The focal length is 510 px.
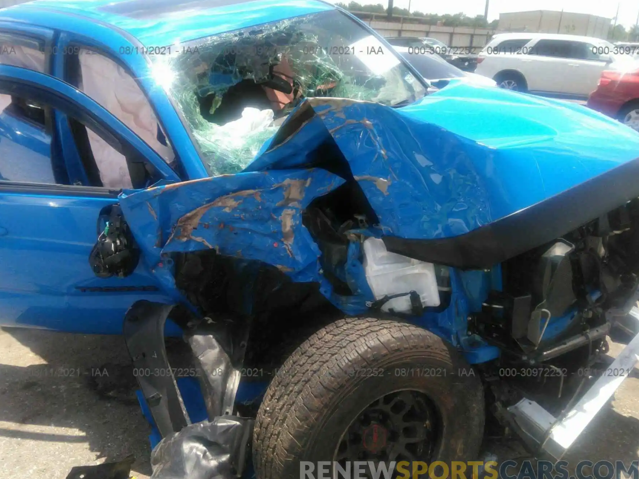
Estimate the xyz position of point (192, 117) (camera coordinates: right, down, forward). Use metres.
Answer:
(-0.58, -0.55, 2.29)

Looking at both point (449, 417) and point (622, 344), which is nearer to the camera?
point (449, 417)

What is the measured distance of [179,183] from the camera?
1.84 metres

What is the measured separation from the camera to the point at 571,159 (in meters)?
1.99

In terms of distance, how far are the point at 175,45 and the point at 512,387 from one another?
2.17 m

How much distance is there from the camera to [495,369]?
219cm

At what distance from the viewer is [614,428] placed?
102 inches

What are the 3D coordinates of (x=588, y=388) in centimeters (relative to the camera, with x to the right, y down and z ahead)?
(117, 65, 224)

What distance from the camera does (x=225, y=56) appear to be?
2730 millimetres

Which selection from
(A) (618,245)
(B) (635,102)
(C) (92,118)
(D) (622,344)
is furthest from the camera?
(B) (635,102)

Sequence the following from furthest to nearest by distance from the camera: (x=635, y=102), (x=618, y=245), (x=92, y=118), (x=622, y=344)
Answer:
(x=635, y=102) → (x=622, y=344) → (x=618, y=245) → (x=92, y=118)

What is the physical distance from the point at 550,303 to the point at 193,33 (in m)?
2.05

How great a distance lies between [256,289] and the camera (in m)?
2.35

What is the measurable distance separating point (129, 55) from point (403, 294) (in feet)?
5.27

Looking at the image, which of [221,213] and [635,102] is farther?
[635,102]

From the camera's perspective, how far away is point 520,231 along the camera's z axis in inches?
70.3

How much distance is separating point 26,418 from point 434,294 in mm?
2293

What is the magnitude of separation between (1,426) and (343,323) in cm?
205

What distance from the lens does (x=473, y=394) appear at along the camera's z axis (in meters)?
1.98

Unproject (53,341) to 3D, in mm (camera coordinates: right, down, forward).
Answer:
(-1800, 687, 3400)

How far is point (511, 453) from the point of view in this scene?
2.47m

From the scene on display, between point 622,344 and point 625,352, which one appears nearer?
point 625,352

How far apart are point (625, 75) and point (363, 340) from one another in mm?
8781
